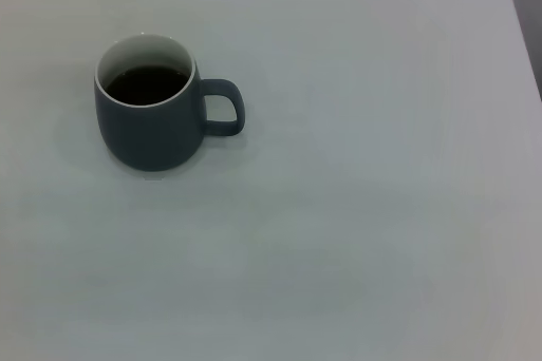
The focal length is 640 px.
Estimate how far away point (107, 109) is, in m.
0.51
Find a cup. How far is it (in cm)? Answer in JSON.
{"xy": [155, 136], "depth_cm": 52.2}
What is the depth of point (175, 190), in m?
0.55
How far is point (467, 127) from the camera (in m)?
0.58
